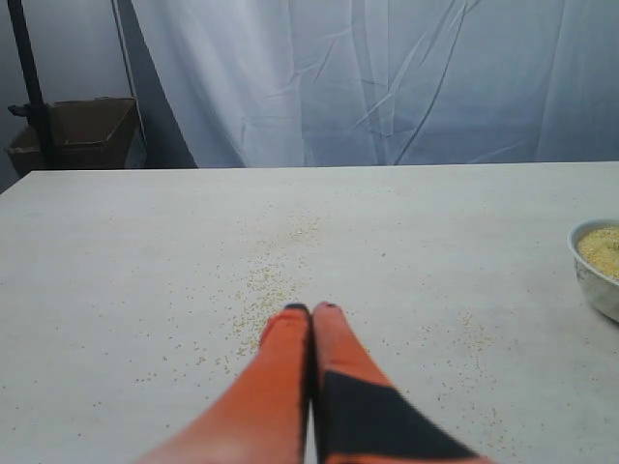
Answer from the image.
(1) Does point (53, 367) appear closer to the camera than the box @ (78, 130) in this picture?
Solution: yes
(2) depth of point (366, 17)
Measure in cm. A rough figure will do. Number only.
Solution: 77
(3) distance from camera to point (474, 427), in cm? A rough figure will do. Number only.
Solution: 33
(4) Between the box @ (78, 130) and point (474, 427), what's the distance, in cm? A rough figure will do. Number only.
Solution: 96
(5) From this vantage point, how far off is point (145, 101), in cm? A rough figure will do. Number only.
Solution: 99
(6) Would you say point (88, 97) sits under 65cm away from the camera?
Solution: no
